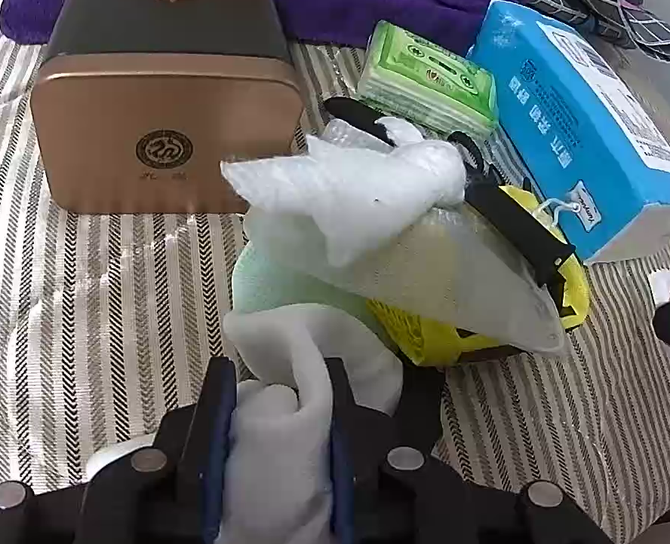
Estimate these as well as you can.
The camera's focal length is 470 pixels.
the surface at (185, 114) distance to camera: 0.122 m
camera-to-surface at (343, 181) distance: 0.126 m
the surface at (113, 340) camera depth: 0.134 m
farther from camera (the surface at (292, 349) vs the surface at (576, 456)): the surface at (576, 456)
